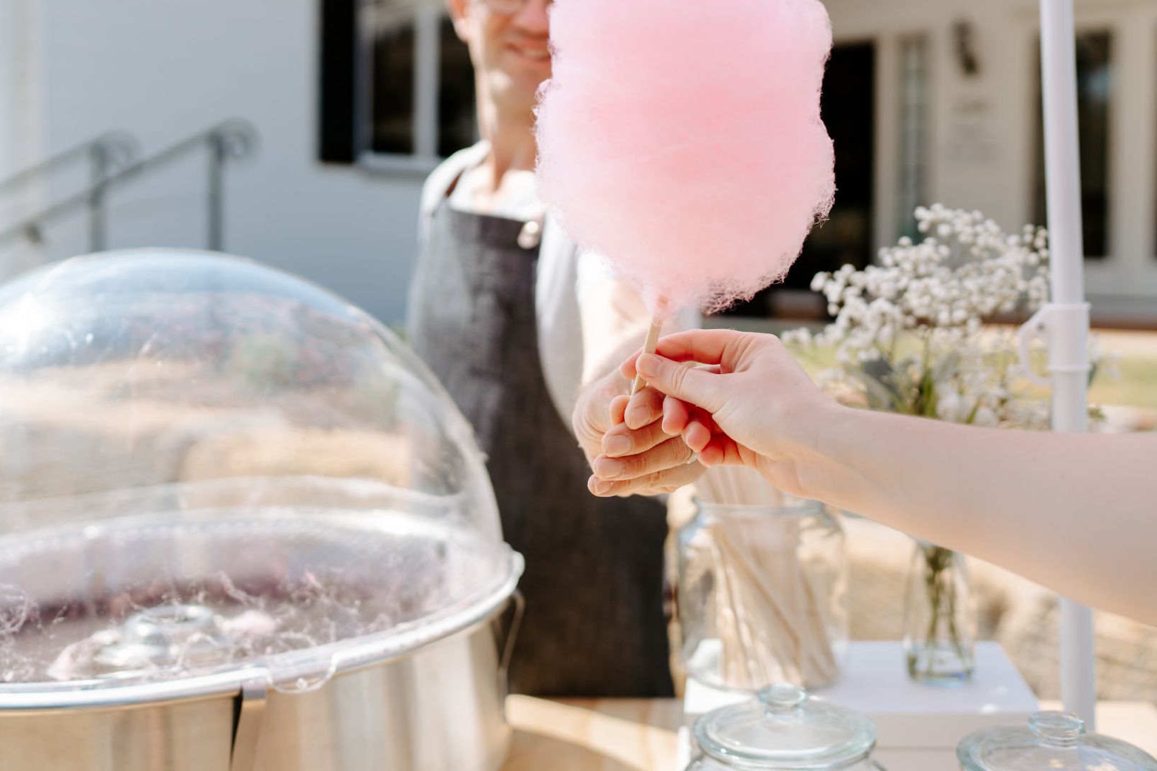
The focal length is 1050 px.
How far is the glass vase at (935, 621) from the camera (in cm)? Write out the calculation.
Opposite edges: (939, 545), (939, 684)
True size ≈ 20.1 cm
Apparent size = 684 − 545 = 139 px
Distance from the camera = focal length × true size / apparent size = 1050 × 20.1 / 139 = 151.8 cm
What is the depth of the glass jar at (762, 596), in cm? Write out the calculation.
Opposite edges: (751, 506), (751, 691)
True size ≈ 25.6 cm
Apparent size = 691 − 506 = 185 px
Distance from the camera = focal length × true size / apparent size = 1050 × 25.6 / 185 = 145.3 cm
